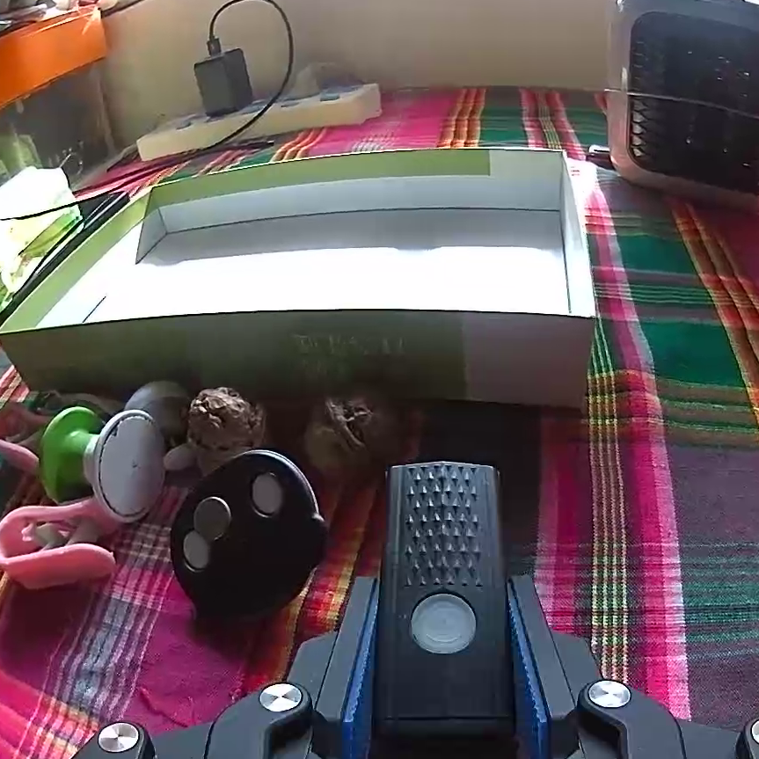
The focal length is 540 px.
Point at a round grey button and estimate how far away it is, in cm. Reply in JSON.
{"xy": [442, 619], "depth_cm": 10.3}
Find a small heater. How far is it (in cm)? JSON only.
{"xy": [706, 71], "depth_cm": 20.5}
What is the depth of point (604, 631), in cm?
12.2
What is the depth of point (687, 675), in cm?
11.2
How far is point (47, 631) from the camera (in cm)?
12.9
